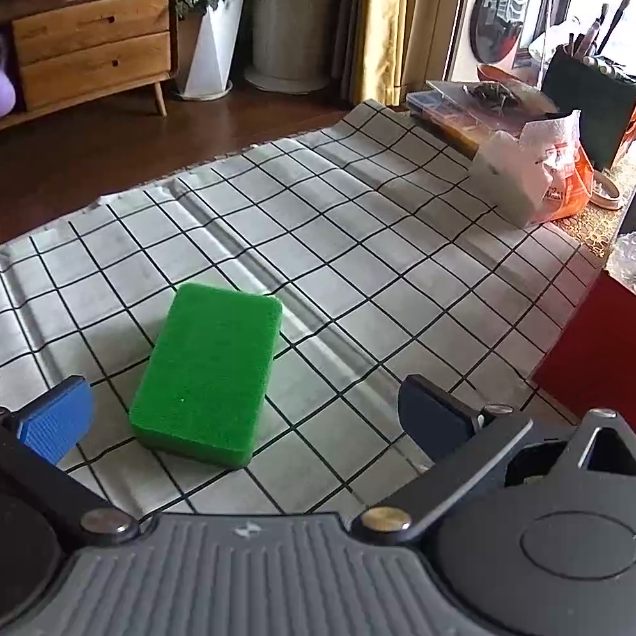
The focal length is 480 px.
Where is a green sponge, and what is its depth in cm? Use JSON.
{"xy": [199, 397], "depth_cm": 24.1}
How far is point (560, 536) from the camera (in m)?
0.045
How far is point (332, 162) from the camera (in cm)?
47.0
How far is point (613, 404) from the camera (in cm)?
23.3
